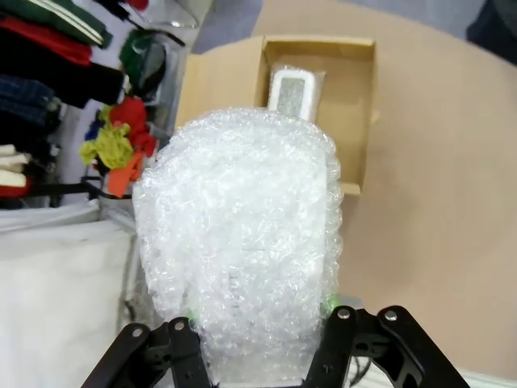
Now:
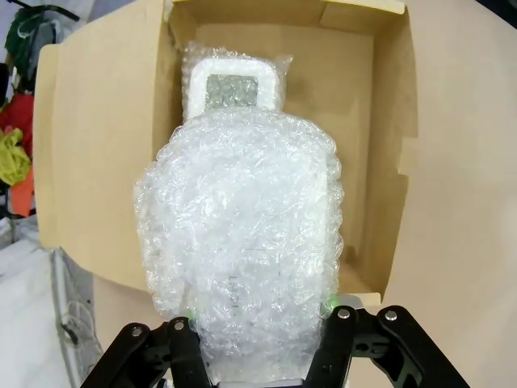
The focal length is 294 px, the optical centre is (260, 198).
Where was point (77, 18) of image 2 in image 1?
[183, 44]
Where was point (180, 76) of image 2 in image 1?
[269, 78]
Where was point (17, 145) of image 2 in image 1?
[124, 136]
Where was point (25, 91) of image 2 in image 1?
[134, 96]
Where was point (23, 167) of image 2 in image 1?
[125, 156]
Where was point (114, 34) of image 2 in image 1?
[237, 53]
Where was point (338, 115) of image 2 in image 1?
[351, 105]
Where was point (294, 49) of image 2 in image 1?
[328, 70]
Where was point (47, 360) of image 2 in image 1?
[101, 328]
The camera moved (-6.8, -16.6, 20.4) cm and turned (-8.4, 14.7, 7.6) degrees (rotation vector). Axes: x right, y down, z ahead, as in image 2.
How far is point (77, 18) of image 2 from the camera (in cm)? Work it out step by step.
Match in image 1: (183, 44)
Lens distortion: too large to triangulate
Depth: about 103.4 cm
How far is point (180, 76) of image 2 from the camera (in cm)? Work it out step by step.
Match in image 1: (269, 78)
Lens distortion: too large to triangulate
Depth: about 22.9 cm
